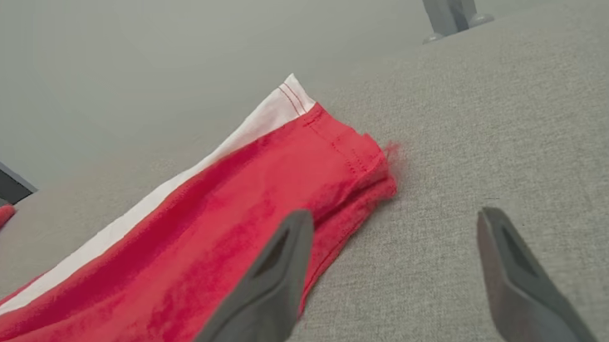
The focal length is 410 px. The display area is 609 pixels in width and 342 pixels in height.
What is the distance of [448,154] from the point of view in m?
0.204

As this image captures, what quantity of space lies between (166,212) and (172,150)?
0.179 m

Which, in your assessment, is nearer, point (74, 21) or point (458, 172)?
point (458, 172)

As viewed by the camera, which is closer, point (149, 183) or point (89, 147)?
point (149, 183)

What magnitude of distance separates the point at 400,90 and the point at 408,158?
8.2 cm

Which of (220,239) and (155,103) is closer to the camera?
(220,239)

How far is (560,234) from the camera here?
0.460 ft

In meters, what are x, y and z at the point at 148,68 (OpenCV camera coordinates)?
(-0.257, -0.173, 0.738)

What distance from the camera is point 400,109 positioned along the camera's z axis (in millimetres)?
262

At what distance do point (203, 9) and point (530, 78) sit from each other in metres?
0.544

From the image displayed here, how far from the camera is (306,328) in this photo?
0.179 metres

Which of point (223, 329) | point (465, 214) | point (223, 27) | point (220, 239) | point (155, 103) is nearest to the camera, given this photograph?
point (223, 329)

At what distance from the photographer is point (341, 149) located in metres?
0.240

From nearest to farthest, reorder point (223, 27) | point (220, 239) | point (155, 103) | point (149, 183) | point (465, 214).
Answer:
point (465, 214), point (220, 239), point (149, 183), point (223, 27), point (155, 103)

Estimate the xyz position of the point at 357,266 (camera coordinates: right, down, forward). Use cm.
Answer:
(2.4, 4.3, 18.6)

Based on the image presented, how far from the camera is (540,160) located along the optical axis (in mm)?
168

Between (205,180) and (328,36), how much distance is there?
427 mm

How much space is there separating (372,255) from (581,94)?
0.133m

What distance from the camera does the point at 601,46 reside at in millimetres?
203

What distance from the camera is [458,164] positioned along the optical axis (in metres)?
0.194

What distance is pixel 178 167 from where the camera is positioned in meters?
0.386

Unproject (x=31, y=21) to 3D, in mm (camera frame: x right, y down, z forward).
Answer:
(-425, -238, 714)

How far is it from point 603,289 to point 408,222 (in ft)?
0.279
